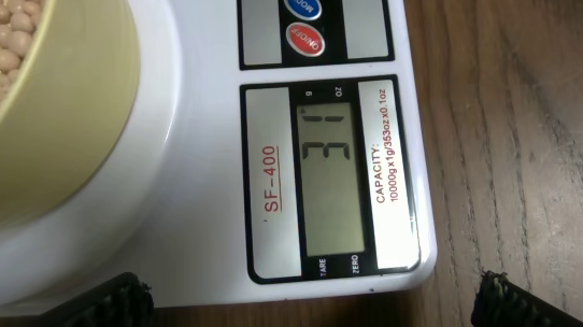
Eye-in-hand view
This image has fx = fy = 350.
[INFO] lateral move to align with the blue button at x=302, y=2: left 4 mm
[INFO] forward reach from the jaw tips to the scale at x=259, y=183: 33 mm
[INFO] the scale at x=259, y=183 left or right of hand: left
[INFO] the blue button at x=302, y=2 forward offset from the fingertips along the gripper's pointing direction: 74 mm
[INFO] the scale at x=259, y=183 vertical displacement from gripper boresight, wrist camera: up 18 mm
